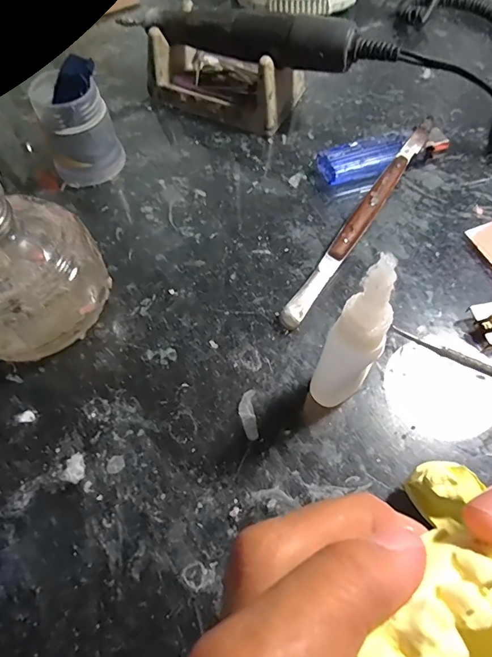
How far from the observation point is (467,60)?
0.330m

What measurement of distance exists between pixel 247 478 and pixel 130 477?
0.164ft

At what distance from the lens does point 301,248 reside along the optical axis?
0.243 m

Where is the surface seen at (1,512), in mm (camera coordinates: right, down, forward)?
(-102, 76, 176)

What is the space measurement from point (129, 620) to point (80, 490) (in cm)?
5.3

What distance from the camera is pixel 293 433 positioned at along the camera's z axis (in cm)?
19.1

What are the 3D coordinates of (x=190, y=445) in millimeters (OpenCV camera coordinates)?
(-25, 52, 187)

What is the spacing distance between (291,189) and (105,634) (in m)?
0.242

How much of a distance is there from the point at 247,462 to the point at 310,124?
9.18 inches

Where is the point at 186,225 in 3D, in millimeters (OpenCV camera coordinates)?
(-35, -61, 251)

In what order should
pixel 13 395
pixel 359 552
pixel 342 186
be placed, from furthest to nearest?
1. pixel 342 186
2. pixel 13 395
3. pixel 359 552

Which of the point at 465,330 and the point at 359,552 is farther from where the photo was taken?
the point at 465,330

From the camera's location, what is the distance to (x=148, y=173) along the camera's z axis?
274 mm

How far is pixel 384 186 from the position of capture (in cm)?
24.4

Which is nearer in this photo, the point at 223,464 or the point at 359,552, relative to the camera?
the point at 359,552

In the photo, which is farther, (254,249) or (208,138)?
(208,138)

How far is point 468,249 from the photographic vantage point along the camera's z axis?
0.785ft

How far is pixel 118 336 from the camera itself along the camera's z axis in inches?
8.47

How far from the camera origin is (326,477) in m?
0.180

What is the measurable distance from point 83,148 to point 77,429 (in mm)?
163

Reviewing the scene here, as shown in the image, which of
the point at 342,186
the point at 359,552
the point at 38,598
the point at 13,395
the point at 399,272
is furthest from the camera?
the point at 342,186

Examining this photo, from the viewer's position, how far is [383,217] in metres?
0.253

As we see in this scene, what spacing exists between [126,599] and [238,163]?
0.245 metres
